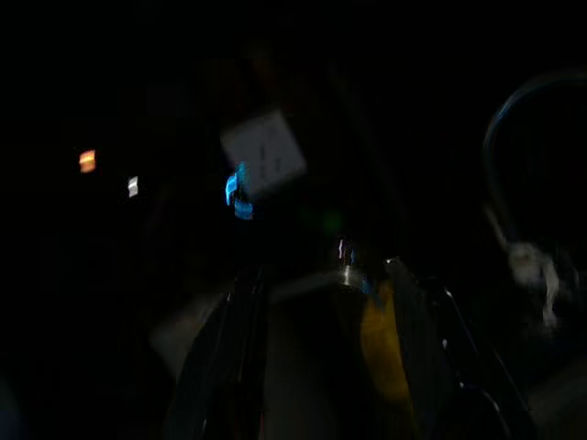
Question: which is deeper point (249, 356) or point (531, 255)
Answer: point (531, 255)

Question: Give the depth of point (416, 371) relative to the camera. Measure in metres.
Answer: 0.083

Question: what depth is point (395, 401) at
Measure in metres.
Answer: 0.407

Question: Who's farther from the camera here, point (221, 135) or point (193, 394)?
Answer: point (221, 135)

Question: Check whether the distance from the camera to point (357, 109) exceeds 1.1 m.
Answer: No

Question: Estimate how far point (193, 394) lies from point (221, 135) in the physical scene. Measure in metres.
Answer: 0.389

